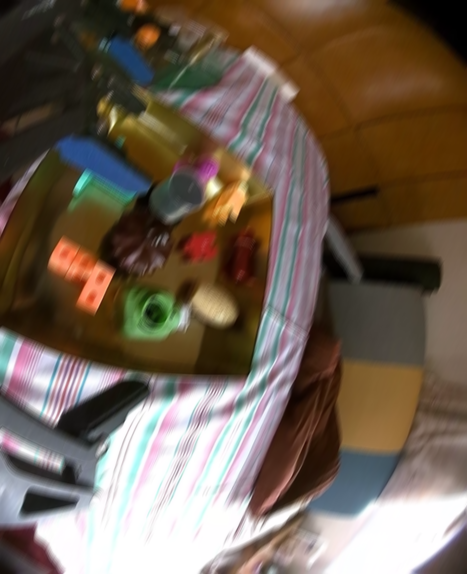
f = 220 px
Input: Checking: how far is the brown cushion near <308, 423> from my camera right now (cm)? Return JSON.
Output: {"value_cm": 37}
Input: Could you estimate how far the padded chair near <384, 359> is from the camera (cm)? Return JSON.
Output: {"value_cm": 68}
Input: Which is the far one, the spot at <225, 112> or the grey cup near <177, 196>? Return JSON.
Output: {"value": "spot at <225, 112>"}
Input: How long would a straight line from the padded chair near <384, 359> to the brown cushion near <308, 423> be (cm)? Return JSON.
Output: {"value_cm": 58}
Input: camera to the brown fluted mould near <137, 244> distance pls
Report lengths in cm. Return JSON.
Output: {"value_cm": 19}
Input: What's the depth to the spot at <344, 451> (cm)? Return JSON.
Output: {"value_cm": 59}
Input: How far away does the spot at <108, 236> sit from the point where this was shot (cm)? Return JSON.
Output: {"value_cm": 20}
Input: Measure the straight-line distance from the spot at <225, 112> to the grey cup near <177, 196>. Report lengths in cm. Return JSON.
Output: {"value_cm": 31}
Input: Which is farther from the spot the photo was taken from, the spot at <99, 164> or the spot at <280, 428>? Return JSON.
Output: {"value": "spot at <280, 428>"}
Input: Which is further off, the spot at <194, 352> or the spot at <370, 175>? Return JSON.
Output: {"value": "spot at <370, 175>"}
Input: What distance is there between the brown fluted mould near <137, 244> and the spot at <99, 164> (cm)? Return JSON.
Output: {"value_cm": 11}
